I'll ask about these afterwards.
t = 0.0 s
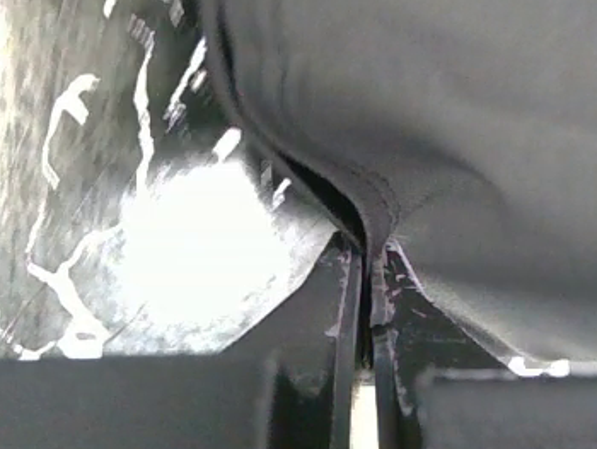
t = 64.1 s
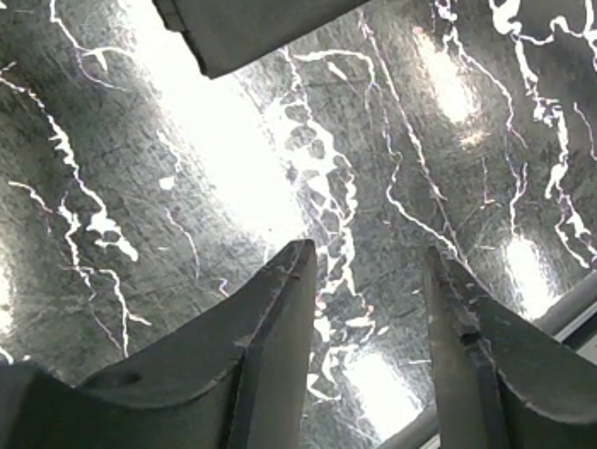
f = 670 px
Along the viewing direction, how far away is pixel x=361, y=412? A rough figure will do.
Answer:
37 centimeters.
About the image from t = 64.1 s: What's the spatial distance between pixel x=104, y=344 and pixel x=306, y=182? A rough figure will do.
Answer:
About 11 centimeters apart.
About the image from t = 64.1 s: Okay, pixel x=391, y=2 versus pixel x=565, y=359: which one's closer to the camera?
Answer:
Pixel x=565, y=359 is closer to the camera.
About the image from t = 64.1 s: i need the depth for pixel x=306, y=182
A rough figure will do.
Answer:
I'd estimate 32 centimeters.
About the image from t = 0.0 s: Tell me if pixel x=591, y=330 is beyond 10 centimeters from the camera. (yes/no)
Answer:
yes
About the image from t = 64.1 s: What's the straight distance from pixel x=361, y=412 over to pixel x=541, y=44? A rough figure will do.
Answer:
Looks like 22 centimeters.
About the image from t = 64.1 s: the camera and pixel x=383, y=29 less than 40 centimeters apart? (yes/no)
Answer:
yes
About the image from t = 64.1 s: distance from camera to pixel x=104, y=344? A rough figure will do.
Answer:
Close to 31 centimeters.
